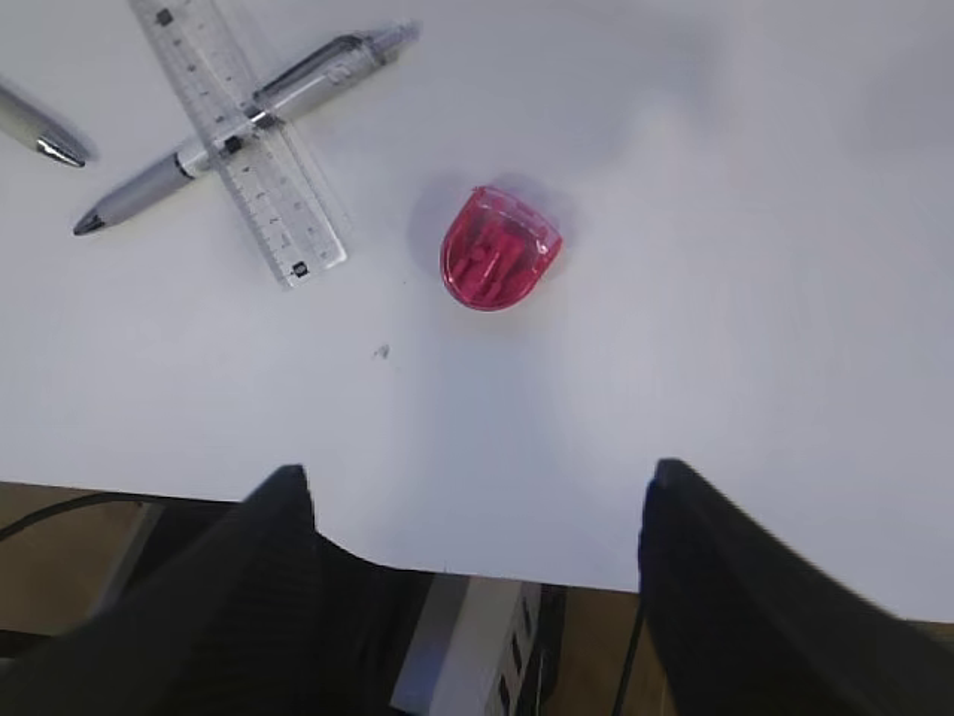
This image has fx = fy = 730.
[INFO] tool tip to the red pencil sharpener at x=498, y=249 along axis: 14.4 cm
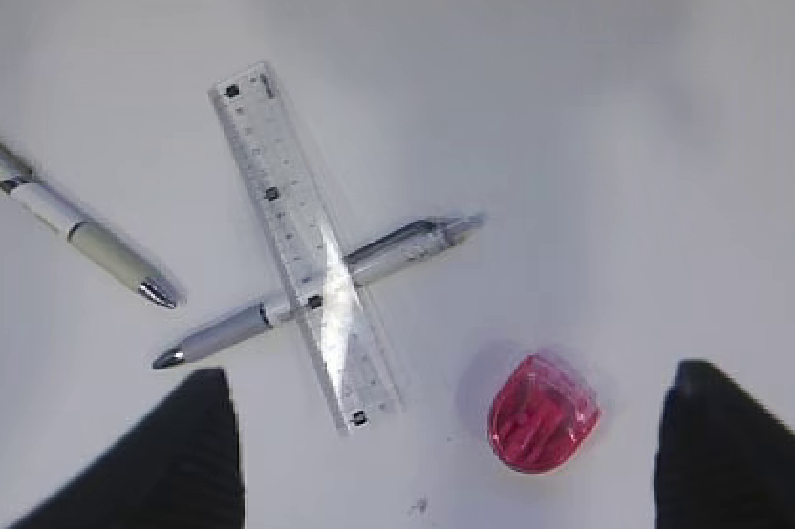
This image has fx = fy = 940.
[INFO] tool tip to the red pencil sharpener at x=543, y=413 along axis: 19.4 cm
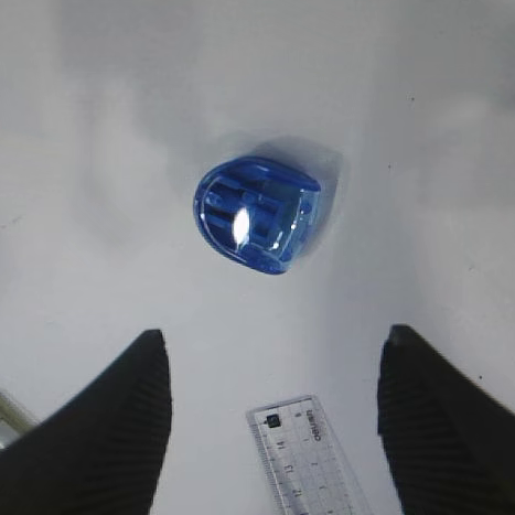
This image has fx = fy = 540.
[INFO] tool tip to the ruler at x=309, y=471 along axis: 5.7 cm
